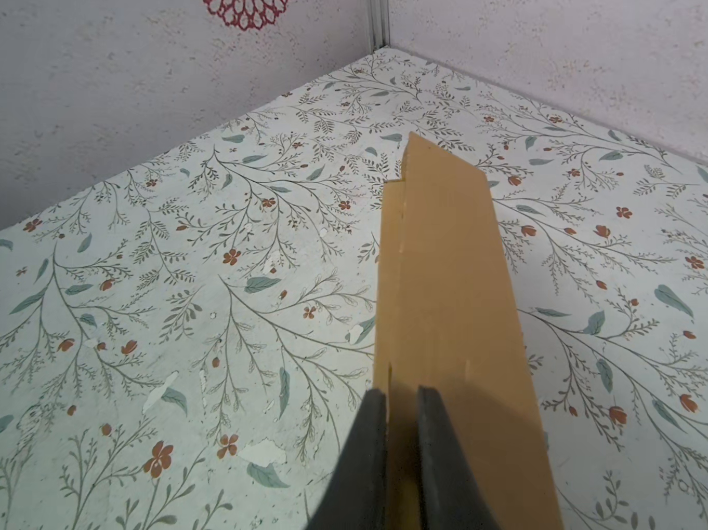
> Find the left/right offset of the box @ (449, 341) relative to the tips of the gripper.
Right 0.016 m.
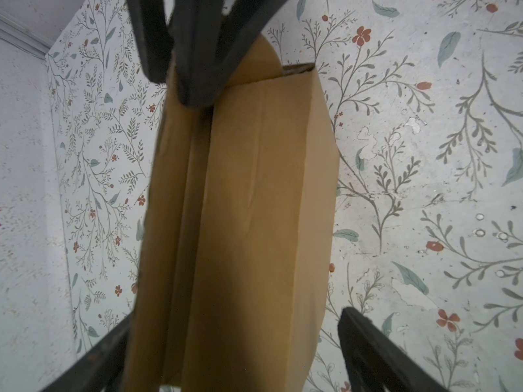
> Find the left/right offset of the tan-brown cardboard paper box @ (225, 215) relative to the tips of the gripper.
Left 0.010 m.
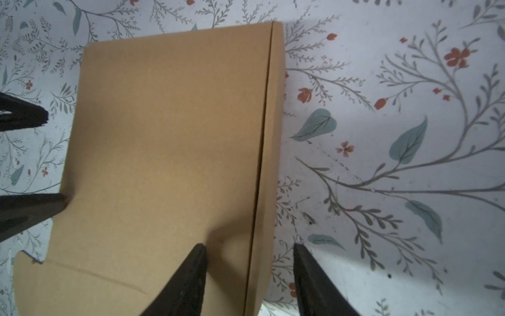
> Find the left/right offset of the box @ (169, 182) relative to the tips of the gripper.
Left 0.048 m.
